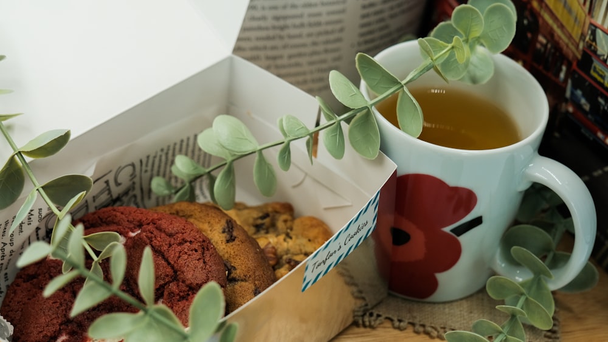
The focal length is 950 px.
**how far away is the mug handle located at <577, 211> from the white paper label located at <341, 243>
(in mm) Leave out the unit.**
106

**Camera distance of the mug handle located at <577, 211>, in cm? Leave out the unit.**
41.5

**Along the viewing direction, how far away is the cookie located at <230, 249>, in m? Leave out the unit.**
0.419

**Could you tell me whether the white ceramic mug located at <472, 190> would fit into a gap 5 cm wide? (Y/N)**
N

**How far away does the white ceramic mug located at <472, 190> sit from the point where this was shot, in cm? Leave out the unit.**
41.6

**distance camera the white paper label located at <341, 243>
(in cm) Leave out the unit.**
39.9

